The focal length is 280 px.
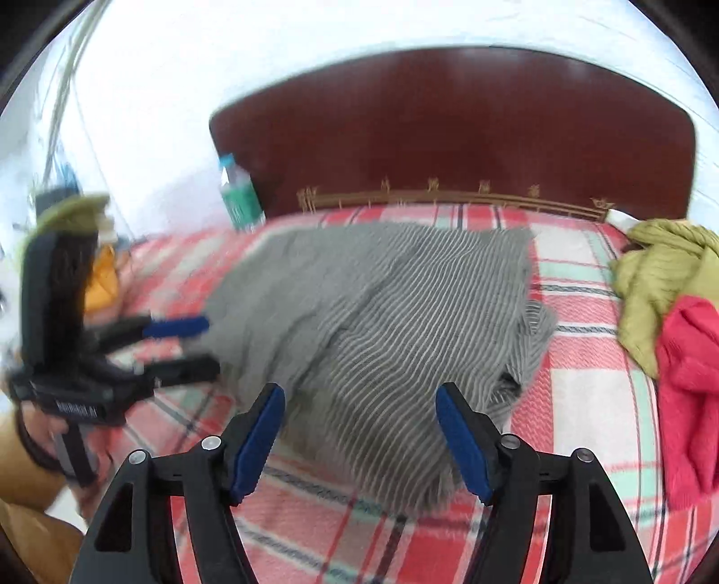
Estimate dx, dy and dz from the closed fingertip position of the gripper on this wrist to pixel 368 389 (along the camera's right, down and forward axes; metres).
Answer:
(0.003, 0.011, 0.032)

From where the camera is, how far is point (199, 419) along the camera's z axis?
0.217 metres

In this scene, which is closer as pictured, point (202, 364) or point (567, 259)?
point (202, 364)

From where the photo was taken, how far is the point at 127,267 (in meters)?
0.401

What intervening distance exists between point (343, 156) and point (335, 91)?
4.24 inches

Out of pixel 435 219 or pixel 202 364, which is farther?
pixel 435 219

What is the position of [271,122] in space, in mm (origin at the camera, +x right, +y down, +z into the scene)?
(-149, -311, 365)

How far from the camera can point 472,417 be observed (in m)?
0.090

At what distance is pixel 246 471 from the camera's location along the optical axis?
0.218ft

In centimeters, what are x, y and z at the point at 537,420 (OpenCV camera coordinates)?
(13.0, 8.1, 16.3)

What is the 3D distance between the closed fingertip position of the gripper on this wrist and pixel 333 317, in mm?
87

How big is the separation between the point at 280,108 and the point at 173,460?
1.542 feet

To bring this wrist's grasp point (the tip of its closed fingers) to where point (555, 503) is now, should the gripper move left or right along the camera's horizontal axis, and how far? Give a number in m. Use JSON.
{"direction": "right", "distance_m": 0.060}

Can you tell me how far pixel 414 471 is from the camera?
0.124 m

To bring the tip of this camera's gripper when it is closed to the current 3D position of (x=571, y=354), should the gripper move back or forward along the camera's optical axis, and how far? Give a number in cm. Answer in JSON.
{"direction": "forward", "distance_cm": 5.7}

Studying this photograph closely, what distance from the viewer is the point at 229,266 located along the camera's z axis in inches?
16.32

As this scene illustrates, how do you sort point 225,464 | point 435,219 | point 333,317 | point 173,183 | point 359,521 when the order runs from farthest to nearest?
1. point 173,183
2. point 435,219
3. point 333,317
4. point 359,521
5. point 225,464

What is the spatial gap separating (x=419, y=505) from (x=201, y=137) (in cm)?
66.5

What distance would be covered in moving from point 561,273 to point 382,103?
31.5 centimetres

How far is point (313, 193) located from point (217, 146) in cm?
23.2

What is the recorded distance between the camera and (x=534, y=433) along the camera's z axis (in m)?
0.157

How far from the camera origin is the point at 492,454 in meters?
0.070

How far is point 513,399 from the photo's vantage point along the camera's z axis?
0.545 ft

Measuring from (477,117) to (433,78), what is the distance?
78 mm

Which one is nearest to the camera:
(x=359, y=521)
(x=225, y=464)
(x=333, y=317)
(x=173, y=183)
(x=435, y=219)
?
(x=225, y=464)

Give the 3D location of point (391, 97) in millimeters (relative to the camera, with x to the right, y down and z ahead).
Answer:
(41, -289, 293)

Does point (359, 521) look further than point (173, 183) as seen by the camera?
No
